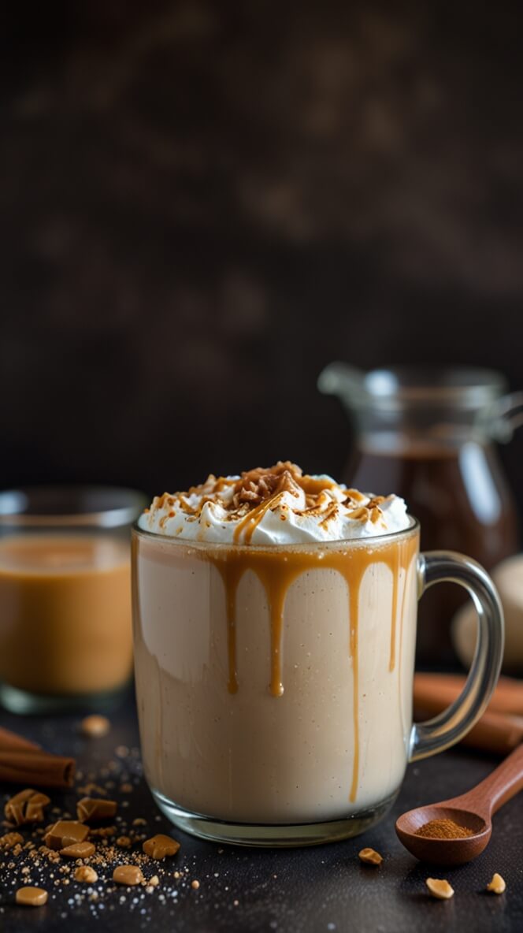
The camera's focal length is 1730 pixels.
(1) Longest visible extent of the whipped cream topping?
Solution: 8.1 centimetres.
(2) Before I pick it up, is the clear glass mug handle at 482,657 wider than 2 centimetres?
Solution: Yes.
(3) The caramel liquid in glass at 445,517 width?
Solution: 7.0 centimetres.
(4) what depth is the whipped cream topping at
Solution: 52.9 centimetres.
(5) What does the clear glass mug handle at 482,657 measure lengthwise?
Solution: 6.1 centimetres.
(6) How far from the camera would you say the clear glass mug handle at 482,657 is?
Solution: 56.8 centimetres.
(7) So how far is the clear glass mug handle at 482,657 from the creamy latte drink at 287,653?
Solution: 7.8 centimetres.
